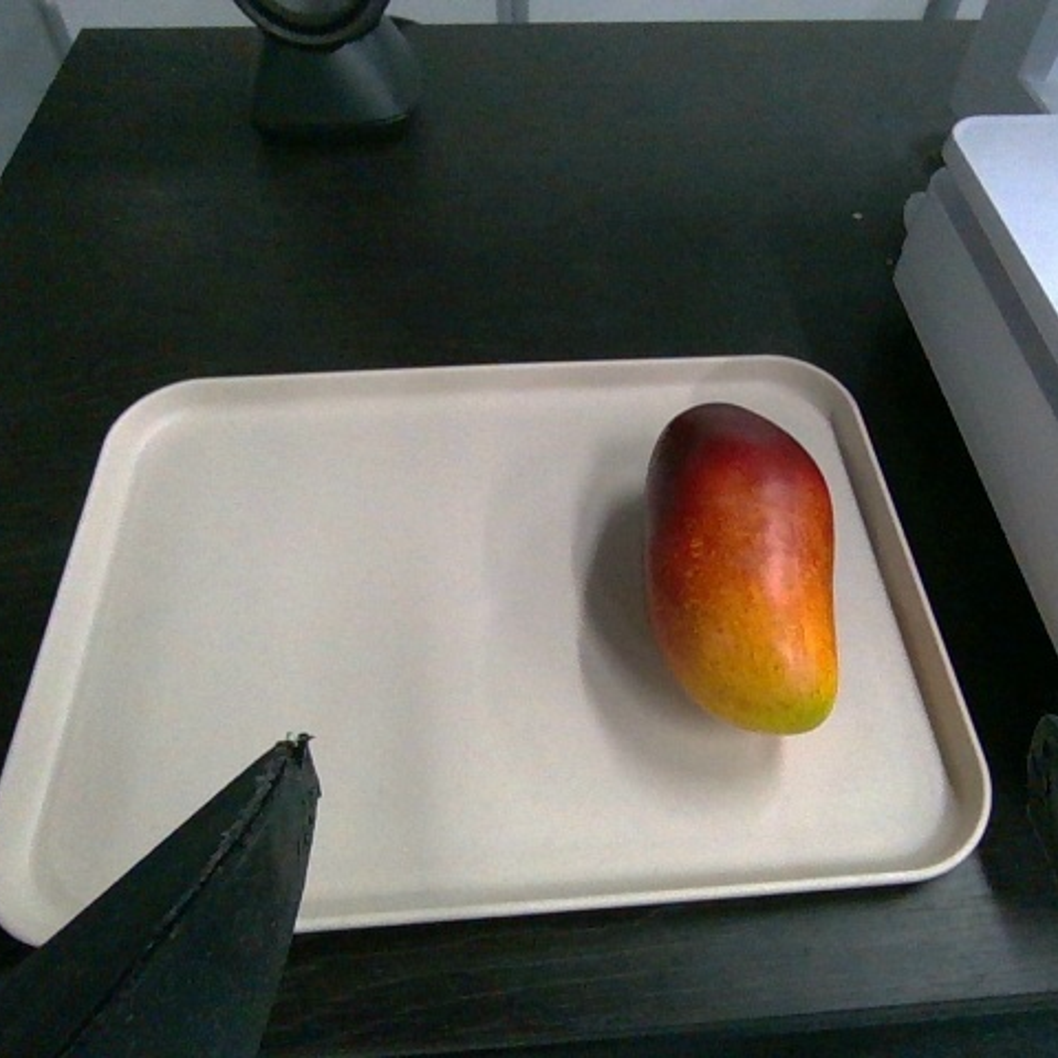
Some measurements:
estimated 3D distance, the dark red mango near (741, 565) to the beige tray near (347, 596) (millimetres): 145
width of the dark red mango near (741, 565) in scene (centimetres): 5.7
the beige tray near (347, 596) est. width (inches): 11.8
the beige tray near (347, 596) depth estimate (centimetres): 31.9
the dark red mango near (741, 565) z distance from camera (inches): 10.3
